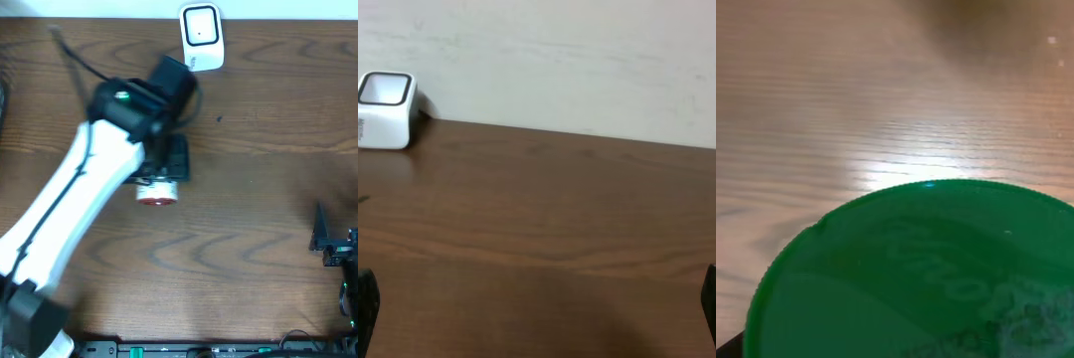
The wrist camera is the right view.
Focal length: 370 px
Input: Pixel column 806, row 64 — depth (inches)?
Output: 10.4in
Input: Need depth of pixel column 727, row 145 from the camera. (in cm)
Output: 29.1cm
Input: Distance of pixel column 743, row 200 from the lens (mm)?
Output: 306mm
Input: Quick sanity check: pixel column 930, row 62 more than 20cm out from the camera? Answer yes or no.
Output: yes
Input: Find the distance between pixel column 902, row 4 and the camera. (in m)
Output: 0.243m
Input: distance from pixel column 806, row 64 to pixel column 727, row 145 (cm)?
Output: 8.5cm
